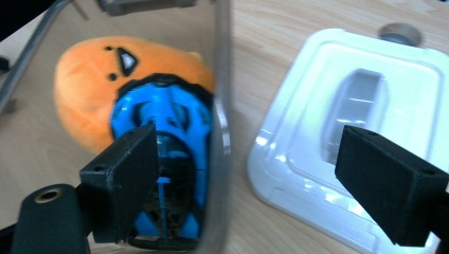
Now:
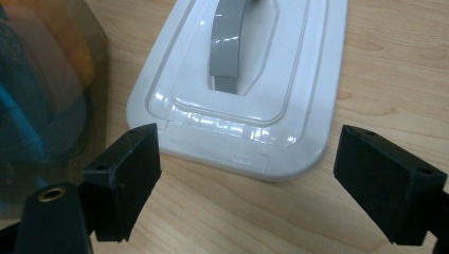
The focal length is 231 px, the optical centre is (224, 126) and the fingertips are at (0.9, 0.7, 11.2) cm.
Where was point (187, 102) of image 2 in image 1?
[301, 168]
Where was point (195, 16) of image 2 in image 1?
[308, 84]
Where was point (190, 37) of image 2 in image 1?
[304, 101]
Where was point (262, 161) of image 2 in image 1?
[371, 240]
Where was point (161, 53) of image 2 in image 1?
[278, 114]
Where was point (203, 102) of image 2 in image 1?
[316, 171]
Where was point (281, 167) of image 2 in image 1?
[391, 251]
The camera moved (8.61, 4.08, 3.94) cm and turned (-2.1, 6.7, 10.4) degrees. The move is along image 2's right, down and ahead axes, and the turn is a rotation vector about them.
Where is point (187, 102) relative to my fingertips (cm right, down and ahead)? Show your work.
In image 1: (301, 168)
Lens distortion: small
With the camera's turn undone = (301, 168) rotated by (2.1, -6.7, -10.4) degrees = (277, 147)
Parallax in x = 277 − 187 = 90 px
Pixels from centre = 277 − 224 = 53 px
Depth = (focal length × move right − pixels from centre × move ahead) / parallax = (231 × 8.61 − 53 × 3.94) / 90 = (1988.91 − 208.82) / 90 = 1780.09 / 90 = 19.8 cm
Right of the camera = (x − centre x) × depth / focal length = (187 − 224) × 19.8 / 231 = -3.2 cm
Down from the camera = (y − centre y) × depth / focal length = (102 − 126) × 19.8 / 231 = -2.1 cm
Offset = (right, down, depth) − fingertips = (-3.2, -2.1, 19.8) − (0.9, 0.7, 11.2) = (-4.1, -2.8, 8.6) cm
Is that point where the fingertips would close? no
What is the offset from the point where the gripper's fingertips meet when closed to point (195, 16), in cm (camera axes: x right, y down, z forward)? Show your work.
In image 1: (308, 84)
Lens distortion: small
With the camera's turn undone = (308, 84) rotated by (2.1, -6.7, -10.4) degrees = (270, 65)
Parallax in x = 270 − 195 = 75 px
Pixels from centre = 270 − 224 = 46 px
Depth = (focal length × move right − pixels from centre × move ahead) / parallax = (231 × 8.61 − 46 × 3.94) / 75 = (1988.91 − 181.24) / 75 = 1807.67 / 75 = 24.1 cm
Right of the camera = (x − centre x) × depth / focal length = (195 − 224) × 24.1 / 231 = -3.0 cm
Down from the camera = (y − centre y) × depth / focal length = (16 − 126) × 24.1 / 231 = -11.5 cm
Offset = (right, down, depth) − fingertips = (-3.0, -11.5, 24.1) − (0.9, 0.7, 11.2) = (-3.9, -12.2, 12.9) cm
Is that point where the fingertips would close? no
